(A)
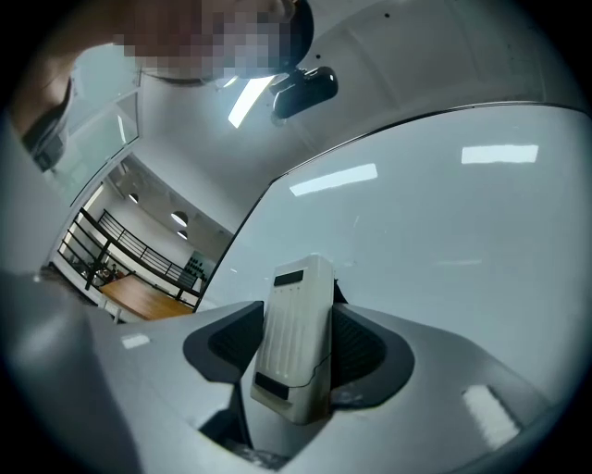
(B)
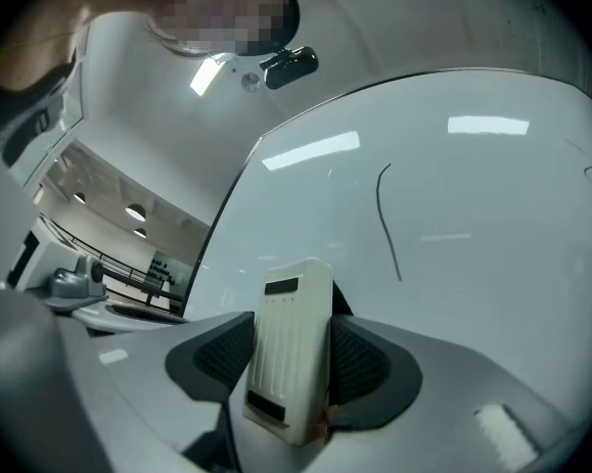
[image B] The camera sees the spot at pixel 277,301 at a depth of 0.3 ft.
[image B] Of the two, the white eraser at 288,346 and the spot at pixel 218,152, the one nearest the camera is the white eraser at 288,346.
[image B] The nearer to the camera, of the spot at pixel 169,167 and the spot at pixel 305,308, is the spot at pixel 305,308.
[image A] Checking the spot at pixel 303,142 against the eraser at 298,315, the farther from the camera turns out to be the spot at pixel 303,142.
